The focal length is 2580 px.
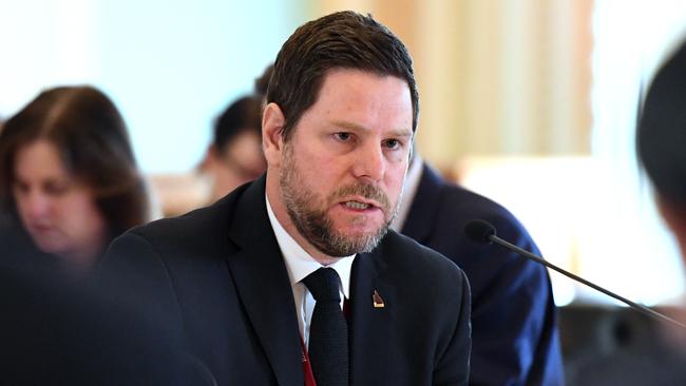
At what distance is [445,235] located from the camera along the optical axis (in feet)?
19.9

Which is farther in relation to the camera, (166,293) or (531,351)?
(531,351)

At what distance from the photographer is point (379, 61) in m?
4.40

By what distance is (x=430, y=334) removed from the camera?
4.75 metres

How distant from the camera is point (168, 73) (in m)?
13.0

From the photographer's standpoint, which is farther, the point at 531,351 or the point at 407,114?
the point at 531,351

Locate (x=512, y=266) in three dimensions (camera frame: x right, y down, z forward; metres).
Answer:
(0.39, 0.17, 5.94)

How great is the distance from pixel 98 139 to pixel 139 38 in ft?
21.0

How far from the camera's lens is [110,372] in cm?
233

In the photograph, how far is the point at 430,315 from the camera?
479cm

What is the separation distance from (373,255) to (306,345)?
1.33 ft

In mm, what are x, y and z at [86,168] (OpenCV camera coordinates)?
(-649, -63, 6500)

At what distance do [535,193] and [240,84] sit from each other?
9.19 ft

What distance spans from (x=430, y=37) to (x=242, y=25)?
113 cm

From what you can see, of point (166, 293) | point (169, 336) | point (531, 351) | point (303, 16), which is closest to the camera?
point (169, 336)

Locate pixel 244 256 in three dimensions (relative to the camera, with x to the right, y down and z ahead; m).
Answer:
(-0.18, 0.11, 4.62)

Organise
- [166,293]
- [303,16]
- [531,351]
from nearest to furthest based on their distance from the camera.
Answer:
[166,293] < [531,351] < [303,16]

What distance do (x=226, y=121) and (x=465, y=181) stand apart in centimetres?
231

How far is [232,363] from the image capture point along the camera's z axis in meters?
4.42

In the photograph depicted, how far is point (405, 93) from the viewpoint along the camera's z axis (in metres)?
4.49

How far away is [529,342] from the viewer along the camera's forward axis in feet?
19.2

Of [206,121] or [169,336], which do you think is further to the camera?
[206,121]

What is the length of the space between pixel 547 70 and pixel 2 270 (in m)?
9.71
